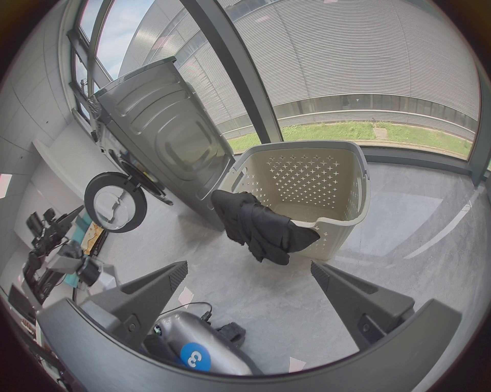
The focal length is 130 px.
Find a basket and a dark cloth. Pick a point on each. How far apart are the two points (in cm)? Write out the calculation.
Basket: at (316, 183), depth ~ 46.8 cm
Dark cloth: at (271, 236), depth ~ 31.7 cm
Gap in the image plane ~ 25.0 cm
Depth gap = 46.8 - 31.7 = 15.1 cm
Straight-line distance = sqrt(gap in the image plane**2 + depth gap**2) = sqrt(25.0**2 + 15.1**2) = 29.2 cm
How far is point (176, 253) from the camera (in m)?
0.804
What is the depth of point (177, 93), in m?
0.431
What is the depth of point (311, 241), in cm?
27.0
